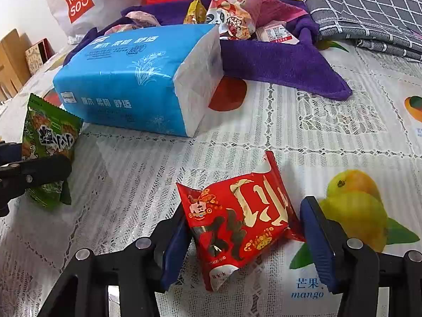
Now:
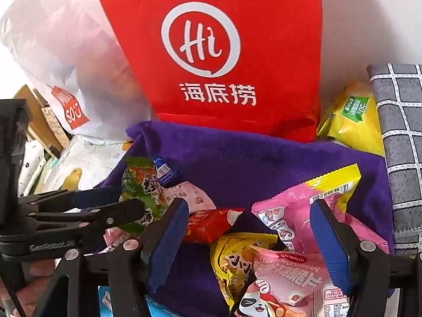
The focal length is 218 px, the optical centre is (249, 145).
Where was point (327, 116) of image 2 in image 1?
out of view
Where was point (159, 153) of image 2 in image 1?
hidden
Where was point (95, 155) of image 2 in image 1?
hidden
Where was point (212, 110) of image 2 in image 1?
out of view
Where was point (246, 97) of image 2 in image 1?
out of view
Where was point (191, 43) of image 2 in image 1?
out of view
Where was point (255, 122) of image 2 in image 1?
out of view
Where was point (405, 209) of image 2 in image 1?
[318, 11]
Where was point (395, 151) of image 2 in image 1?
out of view
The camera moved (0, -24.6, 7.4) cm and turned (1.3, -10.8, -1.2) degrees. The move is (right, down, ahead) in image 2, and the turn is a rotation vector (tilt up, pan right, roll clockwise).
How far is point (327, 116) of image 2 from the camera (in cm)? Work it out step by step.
Match in image 1: out of view, so can't triangulate
Depth by eye ≈ 25.3 cm
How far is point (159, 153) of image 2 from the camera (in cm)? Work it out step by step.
Match in image 1: hidden, so can't triangulate
Depth by eye ≈ 29.8 cm
